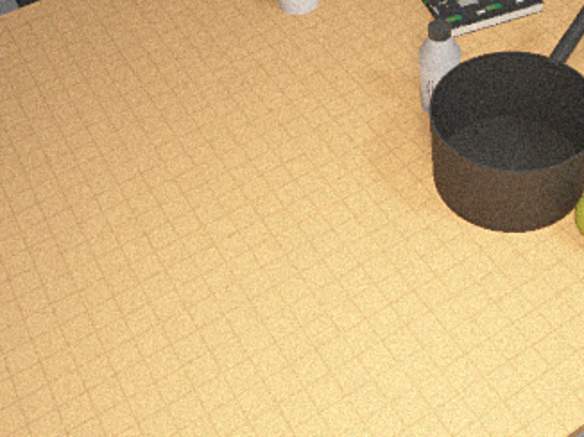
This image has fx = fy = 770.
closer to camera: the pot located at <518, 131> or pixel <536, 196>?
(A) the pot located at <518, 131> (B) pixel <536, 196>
B
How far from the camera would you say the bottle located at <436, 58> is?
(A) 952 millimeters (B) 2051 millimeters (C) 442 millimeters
A
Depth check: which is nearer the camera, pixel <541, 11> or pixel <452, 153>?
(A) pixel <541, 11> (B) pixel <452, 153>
B
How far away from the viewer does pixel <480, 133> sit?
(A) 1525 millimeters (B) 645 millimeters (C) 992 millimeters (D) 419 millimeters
C
